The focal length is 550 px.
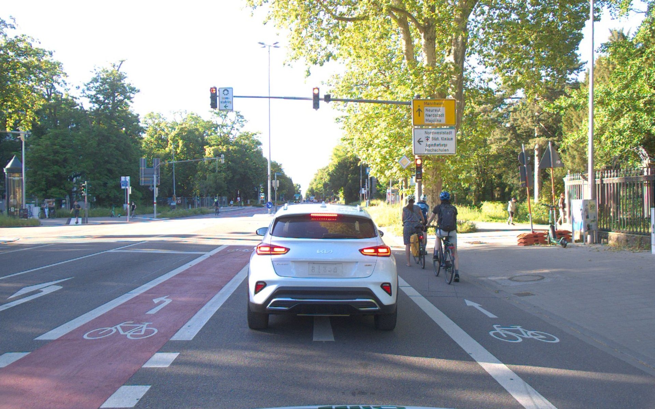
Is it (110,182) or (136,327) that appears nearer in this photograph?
(136,327)

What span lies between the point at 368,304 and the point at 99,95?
204 ft

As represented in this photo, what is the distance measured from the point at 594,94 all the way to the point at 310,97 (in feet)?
34.9

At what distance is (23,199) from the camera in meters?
46.9

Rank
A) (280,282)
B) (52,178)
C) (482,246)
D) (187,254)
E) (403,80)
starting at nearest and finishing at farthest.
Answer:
(280,282)
(187,254)
(482,246)
(403,80)
(52,178)

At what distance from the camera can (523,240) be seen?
17133 mm

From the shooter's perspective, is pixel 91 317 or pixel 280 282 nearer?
pixel 280 282

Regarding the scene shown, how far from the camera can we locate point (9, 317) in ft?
24.1

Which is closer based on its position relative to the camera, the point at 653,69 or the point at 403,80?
the point at 653,69

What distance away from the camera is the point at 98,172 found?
205ft

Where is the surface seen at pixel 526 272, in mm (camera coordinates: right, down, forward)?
(4090, 1439, 11627)

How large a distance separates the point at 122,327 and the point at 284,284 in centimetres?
218

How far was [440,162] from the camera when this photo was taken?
25.8 meters

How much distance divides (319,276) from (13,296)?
581 cm

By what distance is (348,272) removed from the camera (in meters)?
6.10

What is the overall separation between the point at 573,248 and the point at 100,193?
5572 cm

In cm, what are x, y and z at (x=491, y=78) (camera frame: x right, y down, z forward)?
(638, -469, 2212)

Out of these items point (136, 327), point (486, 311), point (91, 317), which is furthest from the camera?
point (486, 311)

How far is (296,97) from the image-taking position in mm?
22604

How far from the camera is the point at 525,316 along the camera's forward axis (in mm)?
7703

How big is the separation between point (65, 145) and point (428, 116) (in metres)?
48.8

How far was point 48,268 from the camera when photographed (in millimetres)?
12497

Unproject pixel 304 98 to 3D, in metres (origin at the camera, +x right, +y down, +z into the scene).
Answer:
(-1.16, -4.03, 22.60)
